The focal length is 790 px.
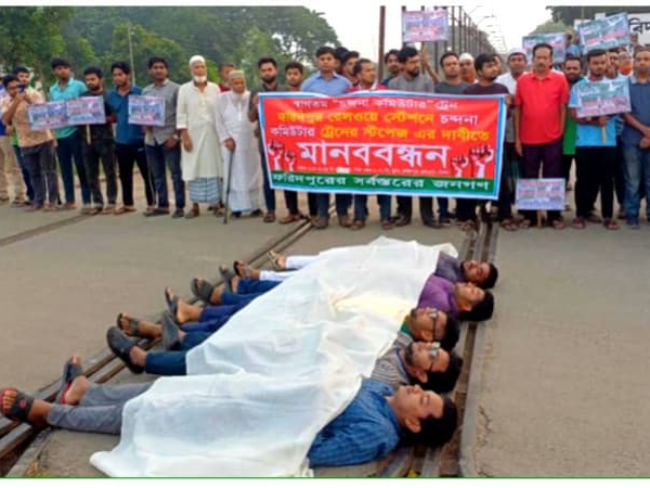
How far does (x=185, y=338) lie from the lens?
4.47m

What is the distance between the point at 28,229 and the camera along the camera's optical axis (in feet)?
29.3

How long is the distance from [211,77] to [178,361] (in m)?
28.2

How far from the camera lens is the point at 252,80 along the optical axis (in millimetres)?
38876

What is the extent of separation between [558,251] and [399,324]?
3.23 metres

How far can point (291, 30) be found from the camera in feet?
222

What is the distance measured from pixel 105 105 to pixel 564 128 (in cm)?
533

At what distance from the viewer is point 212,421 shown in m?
3.35

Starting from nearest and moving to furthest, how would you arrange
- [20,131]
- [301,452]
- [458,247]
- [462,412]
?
[301,452]
[462,412]
[458,247]
[20,131]

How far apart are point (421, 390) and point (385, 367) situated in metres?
0.47

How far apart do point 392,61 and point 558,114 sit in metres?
1.98

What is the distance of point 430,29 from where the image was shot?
9.73 m

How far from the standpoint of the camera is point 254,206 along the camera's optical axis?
9.31m

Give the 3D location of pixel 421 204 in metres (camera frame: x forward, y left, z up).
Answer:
(8.58, -1.06, 0.43)

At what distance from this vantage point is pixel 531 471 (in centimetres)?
326

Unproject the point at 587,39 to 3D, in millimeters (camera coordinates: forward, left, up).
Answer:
(10270, -3445, 2679)

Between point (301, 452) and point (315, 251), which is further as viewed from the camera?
point (315, 251)

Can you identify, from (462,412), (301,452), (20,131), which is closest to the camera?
(301,452)

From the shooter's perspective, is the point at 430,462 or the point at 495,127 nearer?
the point at 430,462

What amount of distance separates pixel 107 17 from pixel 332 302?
57.1m

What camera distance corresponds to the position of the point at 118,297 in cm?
596

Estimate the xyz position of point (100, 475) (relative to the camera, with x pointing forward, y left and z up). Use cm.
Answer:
(330, 93, -95)
